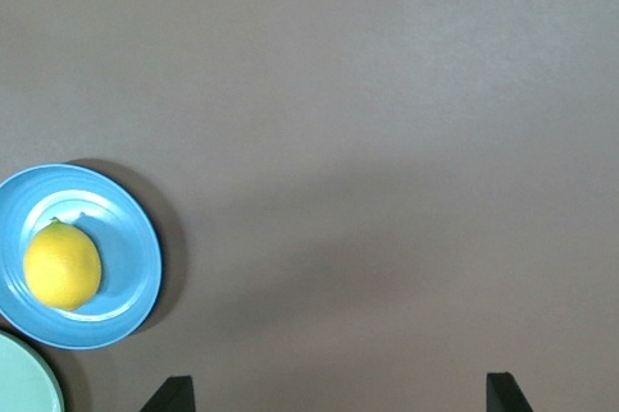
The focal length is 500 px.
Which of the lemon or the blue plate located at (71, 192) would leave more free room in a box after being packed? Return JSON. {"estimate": "the lemon"}
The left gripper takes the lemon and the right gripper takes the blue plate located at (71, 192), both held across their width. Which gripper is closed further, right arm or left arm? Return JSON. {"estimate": "left arm"}
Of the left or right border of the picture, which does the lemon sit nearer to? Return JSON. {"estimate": "left"}
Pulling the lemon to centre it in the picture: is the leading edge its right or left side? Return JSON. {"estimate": "right"}
